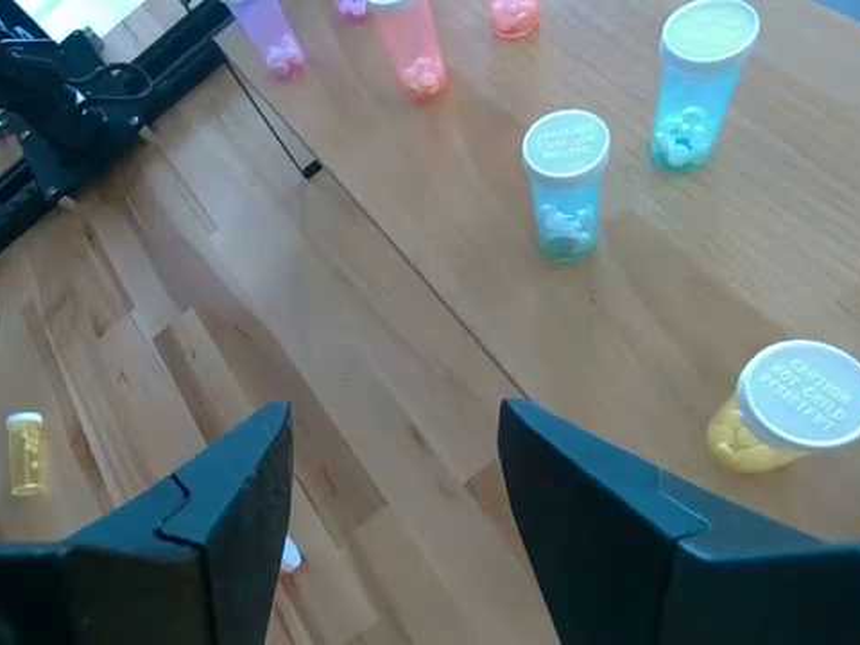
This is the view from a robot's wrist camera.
[request] If the end effector wanted to touch the blue-green bottle at (567, 185), how should it shift along each of its own axes in centimetres? Use signs: + is right and up and forward.
[reply] 5.8, 3.2, 9.2
[request] Lateral offset, tool tip to the yellow bottle at (791, 407) in centimetres? Use signs: + is right.
[reply] 9.4
[request] How much approach distance remains between the fingertips and the yellow bottle at (791, 407) in centimetres?
[reply] 2.5
